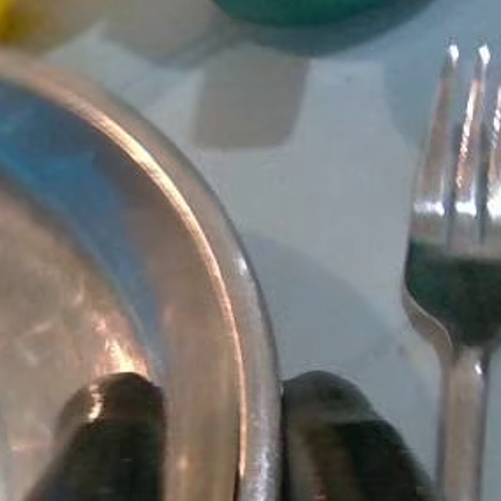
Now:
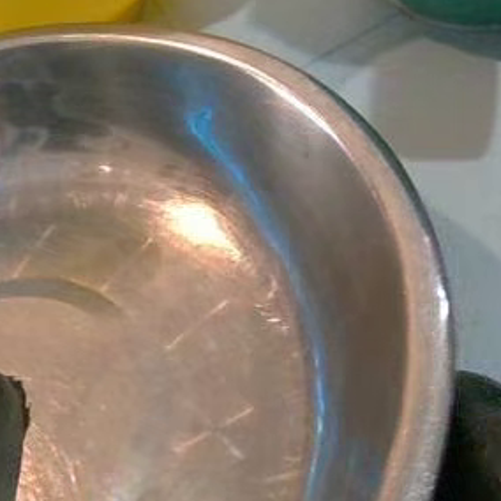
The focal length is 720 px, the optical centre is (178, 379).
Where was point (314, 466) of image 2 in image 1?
hidden
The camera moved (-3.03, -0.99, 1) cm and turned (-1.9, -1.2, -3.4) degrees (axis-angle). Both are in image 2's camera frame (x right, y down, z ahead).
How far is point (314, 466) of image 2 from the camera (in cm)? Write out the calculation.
In image 1: hidden, so can't triangulate
Estimated depth ~ 10.9 cm
